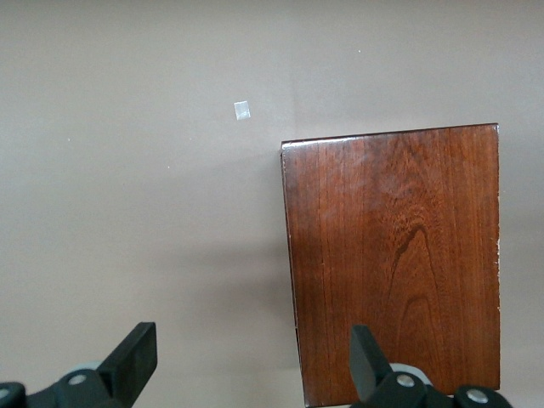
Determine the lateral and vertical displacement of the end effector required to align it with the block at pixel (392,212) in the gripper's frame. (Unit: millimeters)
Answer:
Right: 151 mm / up: 35 mm.
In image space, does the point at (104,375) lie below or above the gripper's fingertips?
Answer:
Below.
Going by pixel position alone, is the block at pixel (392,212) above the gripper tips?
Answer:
Yes.
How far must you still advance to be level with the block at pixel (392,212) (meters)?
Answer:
About 0.233 m.
